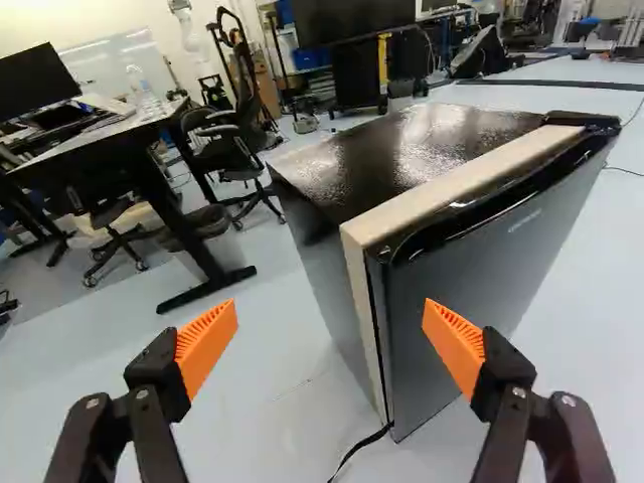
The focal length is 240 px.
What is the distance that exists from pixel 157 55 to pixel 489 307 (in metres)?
4.424

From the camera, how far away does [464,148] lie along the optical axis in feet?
1.237

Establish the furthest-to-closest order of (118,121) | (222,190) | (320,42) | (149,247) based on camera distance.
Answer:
(320,42) > (222,190) > (149,247) > (118,121)

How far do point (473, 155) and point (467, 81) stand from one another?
5.332 metres

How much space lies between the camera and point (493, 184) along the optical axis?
29.7cm

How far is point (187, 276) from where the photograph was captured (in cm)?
153.0

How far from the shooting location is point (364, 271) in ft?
0.919

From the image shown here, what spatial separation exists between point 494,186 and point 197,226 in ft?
4.190

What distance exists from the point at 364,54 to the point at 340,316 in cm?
398.4

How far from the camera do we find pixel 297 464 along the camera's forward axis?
73.8 centimetres

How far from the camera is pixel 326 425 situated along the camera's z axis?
2.637 ft

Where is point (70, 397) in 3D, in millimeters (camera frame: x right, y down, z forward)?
(-1187, 657, 1031)

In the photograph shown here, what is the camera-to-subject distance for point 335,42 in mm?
2983

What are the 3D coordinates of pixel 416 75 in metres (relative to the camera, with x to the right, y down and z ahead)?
(1.323, -2.800, 3.726)

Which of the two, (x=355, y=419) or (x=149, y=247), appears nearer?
(x=355, y=419)

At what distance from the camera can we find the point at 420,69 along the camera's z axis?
3682mm

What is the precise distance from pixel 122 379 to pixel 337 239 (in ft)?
4.428

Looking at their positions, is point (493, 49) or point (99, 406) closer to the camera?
point (99, 406)

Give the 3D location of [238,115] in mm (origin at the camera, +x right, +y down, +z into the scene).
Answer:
(-518, -767, 1316)

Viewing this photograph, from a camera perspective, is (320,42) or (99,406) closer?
(99,406)

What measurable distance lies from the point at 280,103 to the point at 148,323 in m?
4.514

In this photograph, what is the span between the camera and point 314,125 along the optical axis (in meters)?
3.651

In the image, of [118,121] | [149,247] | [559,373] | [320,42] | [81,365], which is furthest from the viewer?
[320,42]
